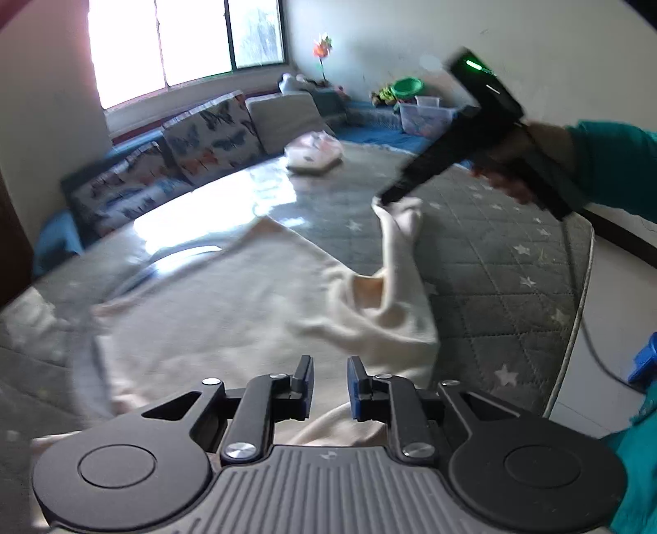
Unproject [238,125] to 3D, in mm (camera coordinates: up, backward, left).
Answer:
(1078, -1750, 605)

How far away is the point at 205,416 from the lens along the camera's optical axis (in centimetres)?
7.3

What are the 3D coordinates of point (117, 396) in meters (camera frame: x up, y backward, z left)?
(-0.100, -0.221, 0.197)

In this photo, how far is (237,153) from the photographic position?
1778mm

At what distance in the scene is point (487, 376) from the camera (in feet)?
0.72

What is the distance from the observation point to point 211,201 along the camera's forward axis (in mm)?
538

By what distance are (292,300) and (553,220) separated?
17.67 inches

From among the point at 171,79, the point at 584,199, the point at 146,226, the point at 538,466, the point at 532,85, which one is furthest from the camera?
the point at 171,79

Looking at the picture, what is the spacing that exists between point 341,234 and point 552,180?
268mm

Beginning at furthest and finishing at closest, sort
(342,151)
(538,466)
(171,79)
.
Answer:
(171,79)
(342,151)
(538,466)

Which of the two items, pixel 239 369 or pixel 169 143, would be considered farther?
pixel 169 143

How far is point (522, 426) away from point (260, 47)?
3513 mm

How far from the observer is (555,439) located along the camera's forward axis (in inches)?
2.01

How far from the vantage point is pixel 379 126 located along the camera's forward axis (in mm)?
2227

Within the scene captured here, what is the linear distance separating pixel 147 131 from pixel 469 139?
7.506 feet

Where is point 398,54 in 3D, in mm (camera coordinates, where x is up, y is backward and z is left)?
(1900, -1889, -552)

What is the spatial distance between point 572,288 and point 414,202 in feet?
0.87

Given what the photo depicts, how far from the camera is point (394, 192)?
285mm

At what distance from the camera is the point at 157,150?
4.856ft

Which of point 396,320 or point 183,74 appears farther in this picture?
point 183,74

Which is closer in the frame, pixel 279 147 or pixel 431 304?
pixel 431 304

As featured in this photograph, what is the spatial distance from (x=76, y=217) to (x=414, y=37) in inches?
103.30

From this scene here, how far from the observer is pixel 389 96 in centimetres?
208.1
